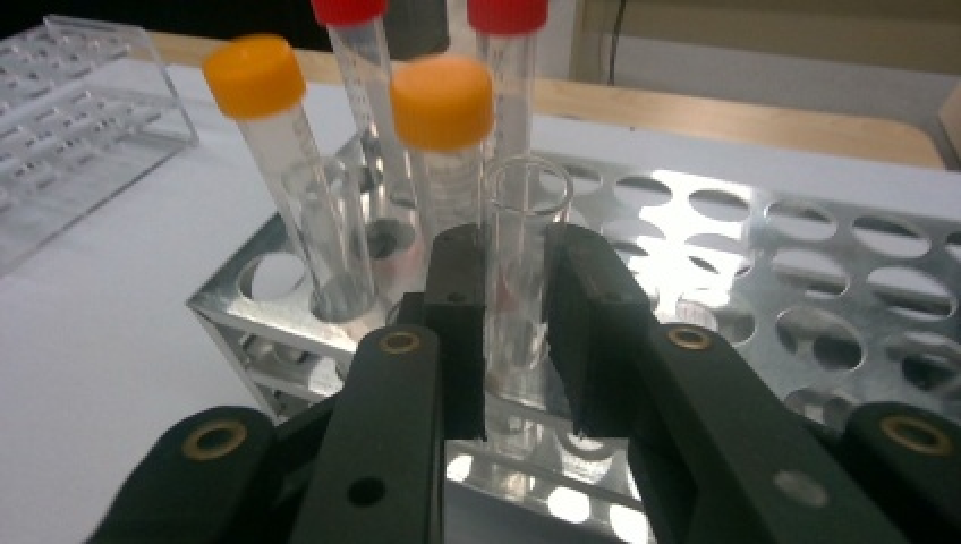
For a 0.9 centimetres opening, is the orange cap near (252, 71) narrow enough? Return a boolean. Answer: False
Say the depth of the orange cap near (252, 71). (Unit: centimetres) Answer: I'd say 10.9 centimetres.
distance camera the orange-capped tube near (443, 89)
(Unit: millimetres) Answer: 95 millimetres from the camera.
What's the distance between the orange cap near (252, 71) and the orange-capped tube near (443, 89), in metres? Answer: Around 0.046 metres, point to point.
